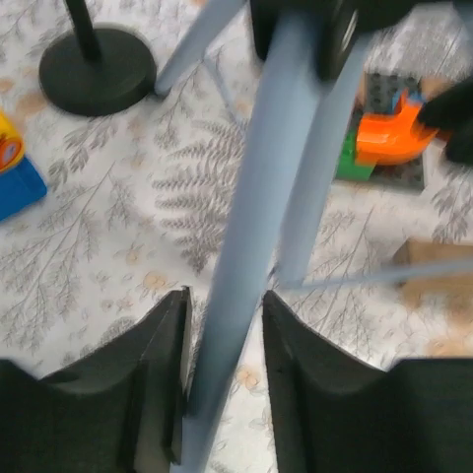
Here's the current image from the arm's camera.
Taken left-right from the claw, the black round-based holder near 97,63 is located 12.1cm to the left.
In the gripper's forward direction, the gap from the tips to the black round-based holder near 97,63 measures 29.2cm.
